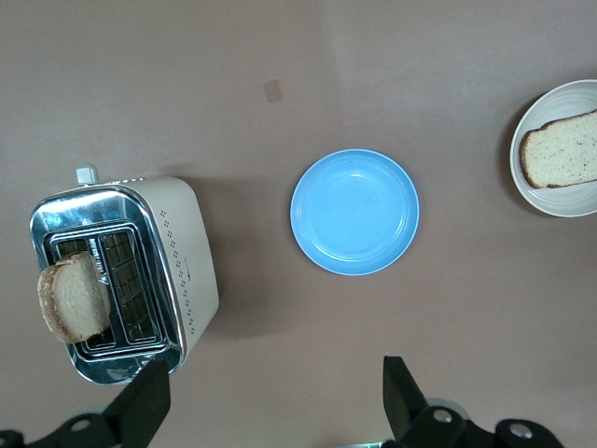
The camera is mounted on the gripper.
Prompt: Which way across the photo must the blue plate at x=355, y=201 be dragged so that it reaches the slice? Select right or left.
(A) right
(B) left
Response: (A) right

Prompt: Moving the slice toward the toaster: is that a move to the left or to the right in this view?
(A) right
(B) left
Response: (B) left

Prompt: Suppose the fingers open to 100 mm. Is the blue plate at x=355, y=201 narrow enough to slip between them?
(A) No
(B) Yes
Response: (A) No

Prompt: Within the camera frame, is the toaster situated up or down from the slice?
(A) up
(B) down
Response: (B) down

